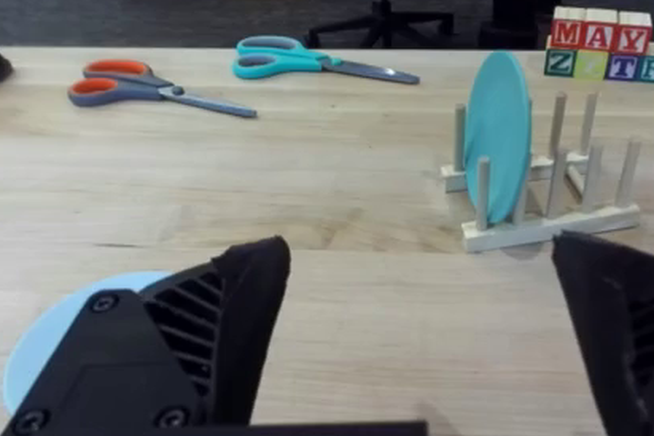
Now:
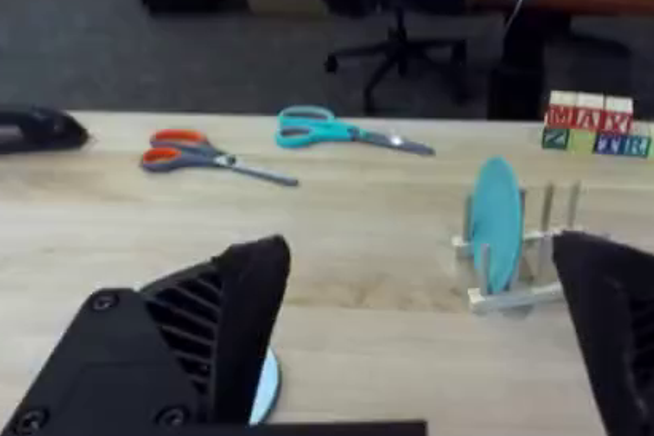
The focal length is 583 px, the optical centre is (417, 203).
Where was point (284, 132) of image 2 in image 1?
[242, 62]
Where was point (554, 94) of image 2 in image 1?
[559, 10]
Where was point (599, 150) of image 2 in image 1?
[611, 75]
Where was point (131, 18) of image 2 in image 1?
out of view
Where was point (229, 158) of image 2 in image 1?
[176, 89]
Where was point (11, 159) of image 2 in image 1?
out of view
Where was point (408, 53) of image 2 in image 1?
[392, 27]
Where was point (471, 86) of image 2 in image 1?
hidden
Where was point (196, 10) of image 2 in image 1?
out of view
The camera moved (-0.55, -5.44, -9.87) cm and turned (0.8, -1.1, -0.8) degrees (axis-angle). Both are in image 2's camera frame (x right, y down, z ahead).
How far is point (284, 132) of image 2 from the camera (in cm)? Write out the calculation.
Same point in image 1: (242, 62)
Lens distortion: small
Without the rotation = (242, 62) rotated by (-0.8, 1.1, 0.8) degrees = (257, 69)
Shift in y = 69 - 132 = -63 px
Pixels from centre = 69 - 203 = -134 px
Depth = (focal length · move down - pixels from centre · move ahead) / shift = (583 · (-5.44) - (-134) · (-9.87)) / (-63) = (-3171.52 - 1322.58) / (-63) = -4494.1 / (-63) = 71.3 cm
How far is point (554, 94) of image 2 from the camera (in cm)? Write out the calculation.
Same point in image 1: (559, 10)
Lens distortion: small
Without the rotation = (559, 10) rotated by (-0.8, 1.1, 0.8) degrees = (573, 20)
Shift in y = 20 - 94 = -74 px
Pixels from centre = 20 - 203 = -183 px
Depth = (focal length · move down - pixels from centre · move ahead) / shift = (583 · (-5.44) - (-183) · (-9.87)) / (-74) = (-3171.52 - 1806.21) / (-74) = -4977.73 / (-74) = 67.3 cm
